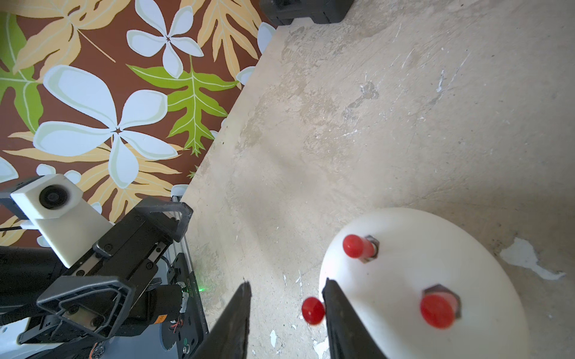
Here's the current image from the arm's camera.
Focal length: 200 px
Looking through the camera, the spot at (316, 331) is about 239 millimetres away.
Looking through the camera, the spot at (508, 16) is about 204 millimetres away.
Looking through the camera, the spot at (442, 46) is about 237 millimetres away.
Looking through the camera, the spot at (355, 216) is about 247 millimetres away.
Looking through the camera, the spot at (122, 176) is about 528 millimetres away.
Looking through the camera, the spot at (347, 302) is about 80 millimetres away.
